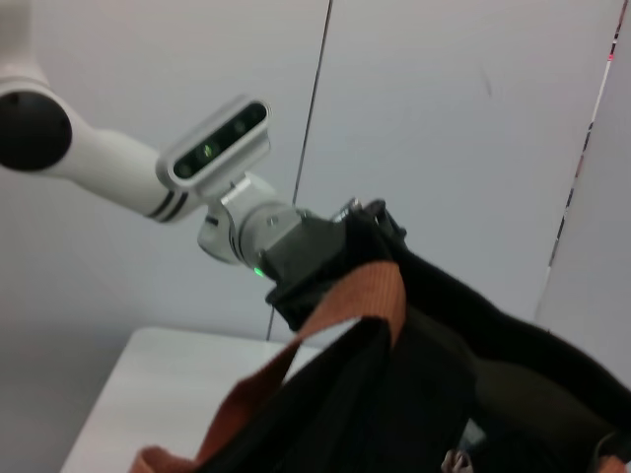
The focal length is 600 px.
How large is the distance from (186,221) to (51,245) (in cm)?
17.7

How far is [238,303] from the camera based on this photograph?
33.25 inches

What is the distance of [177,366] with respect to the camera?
2.443 feet

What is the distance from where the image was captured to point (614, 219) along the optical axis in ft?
2.57

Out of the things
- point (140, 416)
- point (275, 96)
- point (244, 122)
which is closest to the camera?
point (244, 122)

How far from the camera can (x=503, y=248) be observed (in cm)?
87.3

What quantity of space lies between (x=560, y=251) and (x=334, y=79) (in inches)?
16.24

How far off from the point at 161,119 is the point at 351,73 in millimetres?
250

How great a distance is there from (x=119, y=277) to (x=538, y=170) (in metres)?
0.60

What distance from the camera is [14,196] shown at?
0.77 m

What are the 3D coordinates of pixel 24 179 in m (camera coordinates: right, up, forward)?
(-0.378, 0.074, 0.765)

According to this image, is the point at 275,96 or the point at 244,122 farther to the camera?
the point at 275,96

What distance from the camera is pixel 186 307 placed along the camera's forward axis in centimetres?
83.7

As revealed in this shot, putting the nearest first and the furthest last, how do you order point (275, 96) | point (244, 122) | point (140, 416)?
point (244, 122) → point (140, 416) → point (275, 96)

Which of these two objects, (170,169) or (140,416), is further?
(140,416)

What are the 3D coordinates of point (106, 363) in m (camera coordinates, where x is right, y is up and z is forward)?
(-0.303, -0.176, 0.846)

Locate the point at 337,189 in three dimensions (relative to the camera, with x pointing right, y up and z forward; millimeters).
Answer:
(21, 66, 816)

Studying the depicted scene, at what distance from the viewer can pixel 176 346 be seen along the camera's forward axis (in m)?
0.79

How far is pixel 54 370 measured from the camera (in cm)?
84.1

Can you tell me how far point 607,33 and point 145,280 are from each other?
0.70 m

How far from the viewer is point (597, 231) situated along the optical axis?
808 mm

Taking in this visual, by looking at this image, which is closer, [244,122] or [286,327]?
[244,122]

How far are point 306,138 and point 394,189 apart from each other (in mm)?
143
